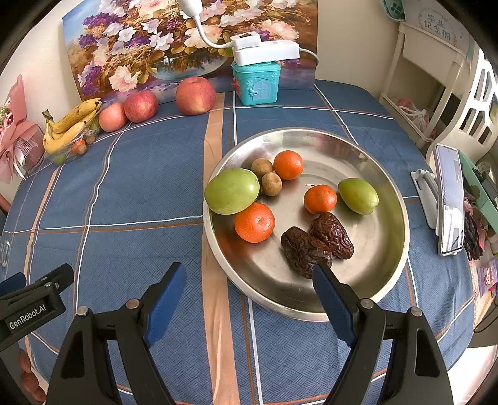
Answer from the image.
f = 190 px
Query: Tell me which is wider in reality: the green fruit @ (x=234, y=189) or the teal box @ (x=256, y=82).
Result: The teal box.
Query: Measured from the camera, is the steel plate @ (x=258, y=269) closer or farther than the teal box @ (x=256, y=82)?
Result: Closer.
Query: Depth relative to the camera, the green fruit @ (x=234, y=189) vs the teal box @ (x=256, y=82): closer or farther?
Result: Closer.
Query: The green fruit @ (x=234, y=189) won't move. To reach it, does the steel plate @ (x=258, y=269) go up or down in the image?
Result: Up.
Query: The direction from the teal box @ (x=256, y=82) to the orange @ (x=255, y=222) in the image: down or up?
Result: Down.
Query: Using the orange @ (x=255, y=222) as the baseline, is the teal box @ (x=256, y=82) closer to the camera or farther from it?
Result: Farther.
